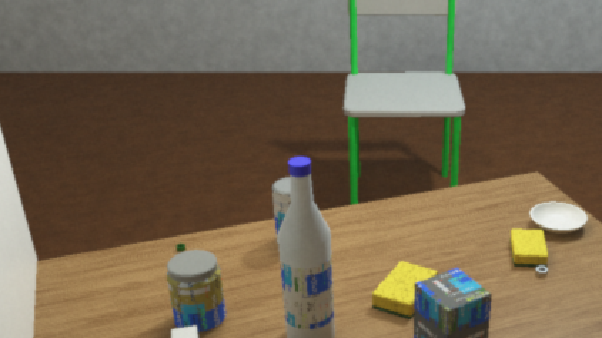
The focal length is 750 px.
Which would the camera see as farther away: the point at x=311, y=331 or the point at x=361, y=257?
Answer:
The point at x=361, y=257.
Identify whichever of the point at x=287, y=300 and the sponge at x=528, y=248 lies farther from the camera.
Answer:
The sponge at x=528, y=248.
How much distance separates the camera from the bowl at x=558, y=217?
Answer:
Around 1.45 meters.
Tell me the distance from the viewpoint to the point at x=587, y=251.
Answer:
Around 1.34 meters.
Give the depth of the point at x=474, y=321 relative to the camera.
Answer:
Around 0.90 meters.
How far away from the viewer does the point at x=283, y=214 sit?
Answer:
Around 1.38 meters.
